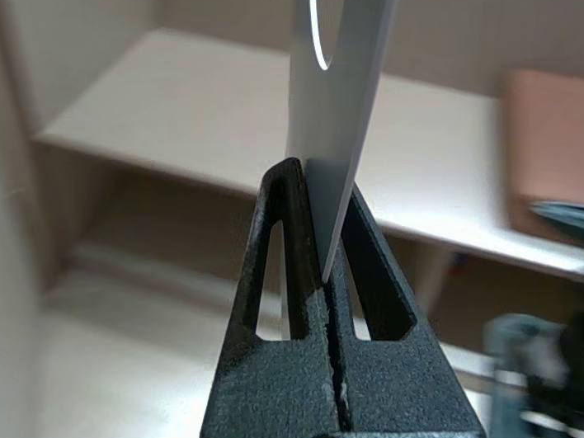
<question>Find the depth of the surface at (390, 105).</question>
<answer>The surface at (390, 105) sits about 116.1 centimetres away.</answer>
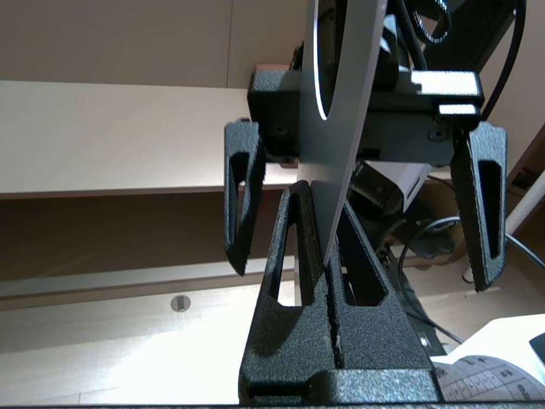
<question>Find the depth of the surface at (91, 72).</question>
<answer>The surface at (91, 72) sits about 108.4 centimetres away.</answer>
